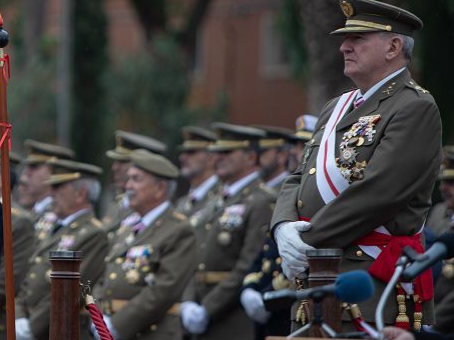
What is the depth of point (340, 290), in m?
10.59
